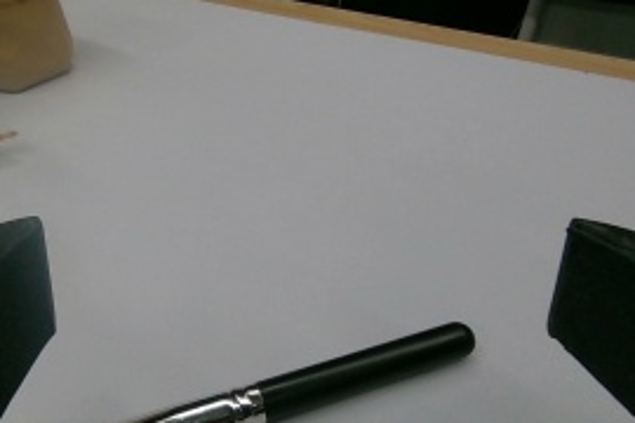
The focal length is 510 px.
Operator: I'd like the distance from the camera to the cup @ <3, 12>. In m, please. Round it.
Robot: It's 0.31 metres away.
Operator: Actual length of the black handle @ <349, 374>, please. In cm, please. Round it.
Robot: I'd put the black handle @ <349, 374> at 7 centimetres.
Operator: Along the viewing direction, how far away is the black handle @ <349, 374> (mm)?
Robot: The depth is 153 millimetres.
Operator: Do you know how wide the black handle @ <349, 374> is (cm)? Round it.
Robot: About 1 centimetre, judging by the image.
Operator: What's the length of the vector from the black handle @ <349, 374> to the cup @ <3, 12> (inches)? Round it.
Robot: About 12 inches, straight-line.
